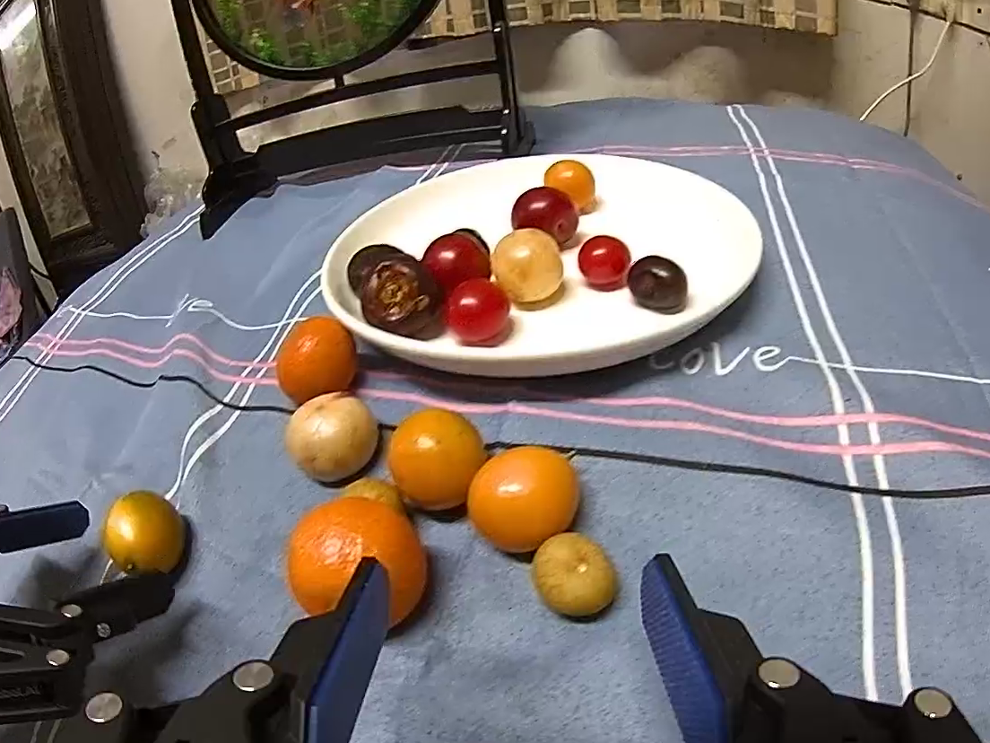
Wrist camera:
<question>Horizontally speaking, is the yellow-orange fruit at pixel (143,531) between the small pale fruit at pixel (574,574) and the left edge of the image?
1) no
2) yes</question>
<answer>2</answer>
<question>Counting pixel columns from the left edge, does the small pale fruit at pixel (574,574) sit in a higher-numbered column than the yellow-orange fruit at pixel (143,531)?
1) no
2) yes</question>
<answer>2</answer>
